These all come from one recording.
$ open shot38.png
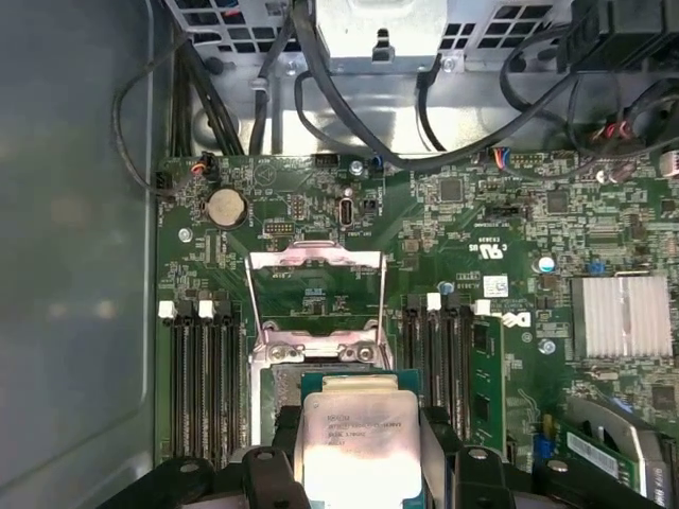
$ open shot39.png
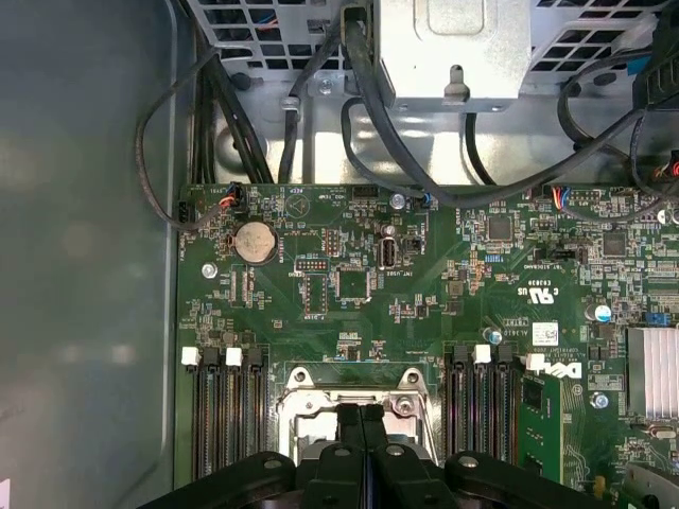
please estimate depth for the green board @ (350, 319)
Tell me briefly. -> The camera is 21.0 cm from the green board @ (350, 319).
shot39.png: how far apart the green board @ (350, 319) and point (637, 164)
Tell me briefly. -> I'd say 17.8 cm.
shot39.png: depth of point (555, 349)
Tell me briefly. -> 20.9 cm or so.
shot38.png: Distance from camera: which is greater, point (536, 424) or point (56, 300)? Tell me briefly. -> Point (536, 424) is more distant.
